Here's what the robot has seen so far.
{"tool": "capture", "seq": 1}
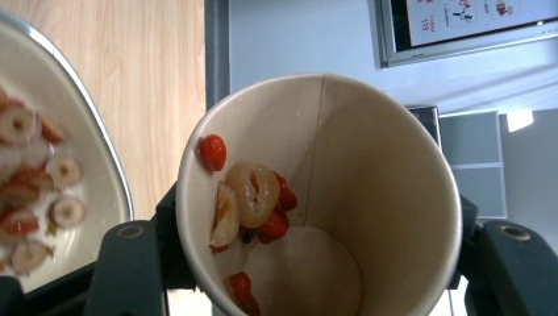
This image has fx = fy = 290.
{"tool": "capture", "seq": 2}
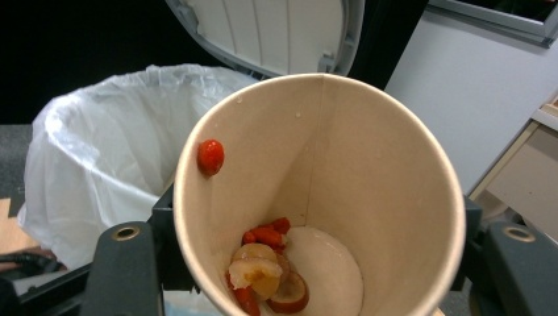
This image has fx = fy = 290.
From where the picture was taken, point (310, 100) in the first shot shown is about four inches away.
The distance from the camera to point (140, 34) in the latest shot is thirty-four inches.
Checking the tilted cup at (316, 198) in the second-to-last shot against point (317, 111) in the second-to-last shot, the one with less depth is point (317, 111) in the second-to-last shot.
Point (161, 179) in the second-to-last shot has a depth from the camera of fifteen inches.
